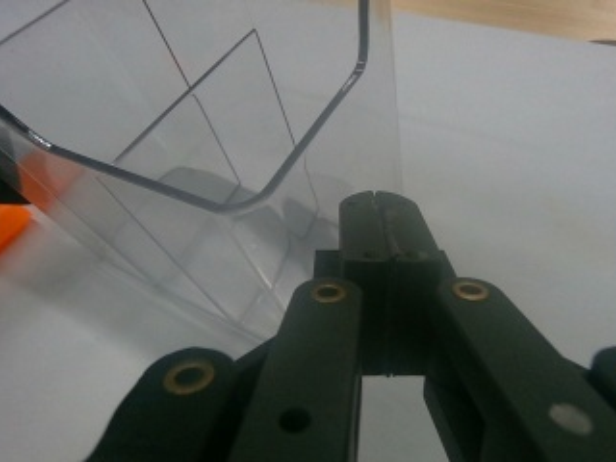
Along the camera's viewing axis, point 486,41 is 0.238 metres out.
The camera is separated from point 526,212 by 0.167 metres.
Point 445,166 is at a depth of 0.188 metres.
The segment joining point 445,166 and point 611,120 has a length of 0.085 metres.
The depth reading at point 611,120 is 0.187 metres.
